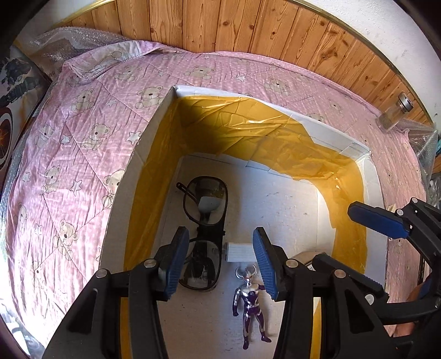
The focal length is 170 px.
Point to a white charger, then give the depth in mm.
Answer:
(240, 253), 173 mm

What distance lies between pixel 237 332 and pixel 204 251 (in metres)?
0.125

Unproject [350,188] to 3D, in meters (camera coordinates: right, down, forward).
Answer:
(0.168, 0.001, 0.171)

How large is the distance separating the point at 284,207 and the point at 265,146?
9.7cm

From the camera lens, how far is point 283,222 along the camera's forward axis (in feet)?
0.726

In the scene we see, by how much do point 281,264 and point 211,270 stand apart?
125 mm

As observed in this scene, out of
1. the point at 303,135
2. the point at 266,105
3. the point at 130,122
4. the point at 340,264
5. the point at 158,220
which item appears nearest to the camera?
the point at 340,264

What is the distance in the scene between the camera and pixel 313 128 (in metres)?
0.143

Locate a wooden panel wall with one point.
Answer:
(248, 27)

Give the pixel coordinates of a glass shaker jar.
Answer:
(394, 116)

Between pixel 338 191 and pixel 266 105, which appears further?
pixel 338 191

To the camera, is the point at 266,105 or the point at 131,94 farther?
the point at 131,94

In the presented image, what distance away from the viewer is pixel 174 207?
20.3 cm

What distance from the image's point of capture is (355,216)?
0.105 metres

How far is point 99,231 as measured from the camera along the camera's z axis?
0.610ft

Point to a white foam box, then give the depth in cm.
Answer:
[163,109], 12.3 cm

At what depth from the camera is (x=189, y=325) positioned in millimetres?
159

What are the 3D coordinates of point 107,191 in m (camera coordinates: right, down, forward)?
(-0.165, 0.006, 0.208)

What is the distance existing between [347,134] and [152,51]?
0.550 meters

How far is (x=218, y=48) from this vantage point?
352 mm

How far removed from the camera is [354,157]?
0.152 metres
